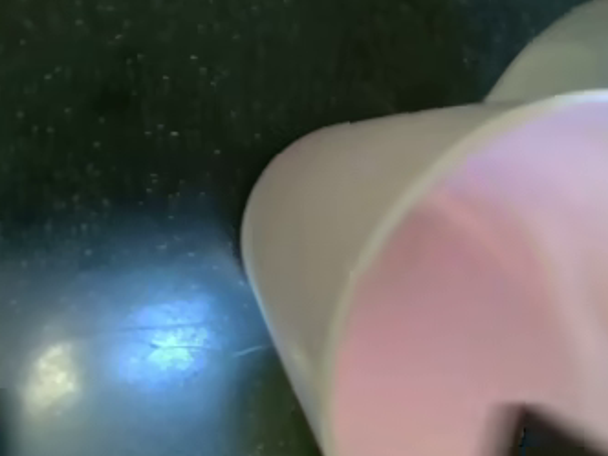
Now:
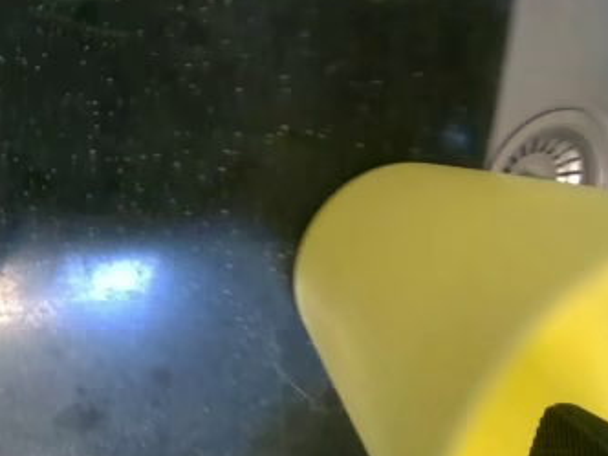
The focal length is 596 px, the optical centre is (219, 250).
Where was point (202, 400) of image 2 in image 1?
out of view
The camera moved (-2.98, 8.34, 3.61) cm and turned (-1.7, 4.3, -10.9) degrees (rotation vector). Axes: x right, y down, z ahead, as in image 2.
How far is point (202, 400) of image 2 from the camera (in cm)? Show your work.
Match in image 1: out of view, so can't triangulate
Depth by eye ≈ 16.0 cm
